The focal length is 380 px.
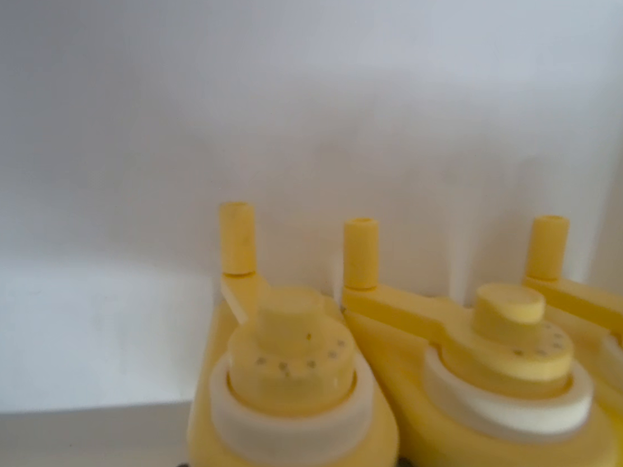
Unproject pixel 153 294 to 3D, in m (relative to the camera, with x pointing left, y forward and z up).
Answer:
(0.058, 0.133, -0.021)

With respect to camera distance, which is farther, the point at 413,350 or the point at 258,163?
the point at 258,163

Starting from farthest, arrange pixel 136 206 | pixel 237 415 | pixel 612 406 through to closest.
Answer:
pixel 136 206 → pixel 612 406 → pixel 237 415

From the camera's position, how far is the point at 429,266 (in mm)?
148

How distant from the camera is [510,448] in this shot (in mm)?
75

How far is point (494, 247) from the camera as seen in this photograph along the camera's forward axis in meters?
0.151

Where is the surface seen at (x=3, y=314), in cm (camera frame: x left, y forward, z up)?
(10.9, 12.6, -2.7)

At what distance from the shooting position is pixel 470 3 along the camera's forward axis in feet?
0.425

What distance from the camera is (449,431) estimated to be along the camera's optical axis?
0.078 meters

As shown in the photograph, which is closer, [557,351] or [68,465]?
[557,351]

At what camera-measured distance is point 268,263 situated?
0.450 ft

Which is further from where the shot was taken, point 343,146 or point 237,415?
point 343,146

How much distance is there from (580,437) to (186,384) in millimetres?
125

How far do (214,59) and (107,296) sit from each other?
8.4cm

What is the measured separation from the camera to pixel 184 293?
0.442ft

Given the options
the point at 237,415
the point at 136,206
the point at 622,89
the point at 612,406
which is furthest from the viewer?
the point at 622,89

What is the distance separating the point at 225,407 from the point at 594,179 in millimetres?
158

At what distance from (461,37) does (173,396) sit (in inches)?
6.31

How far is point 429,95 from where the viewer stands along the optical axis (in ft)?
0.439

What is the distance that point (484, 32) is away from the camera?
0.133 meters

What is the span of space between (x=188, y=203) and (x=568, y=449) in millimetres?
119

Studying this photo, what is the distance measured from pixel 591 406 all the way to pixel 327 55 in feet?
0.377

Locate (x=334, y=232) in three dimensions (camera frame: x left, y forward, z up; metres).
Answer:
(-0.008, 0.138, 0.000)
